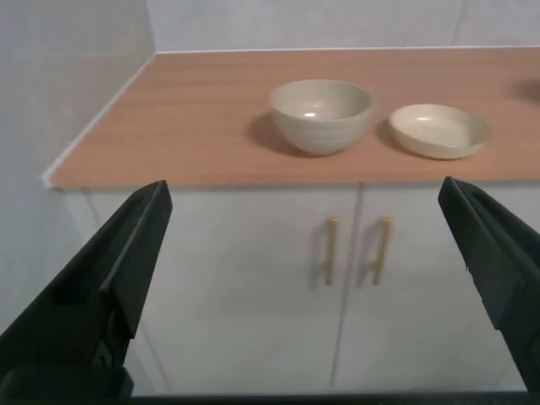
Input: I'm wondering whether the bowl located at (322, 108) is less wide than 8 cm.
Output: No
Input: What's the depth to the bowl located at (322, 108)?
Output: 56.2 cm
Input: What distance is the brass handle located at (387, 218) from the camera at?
Output: 54.2 cm
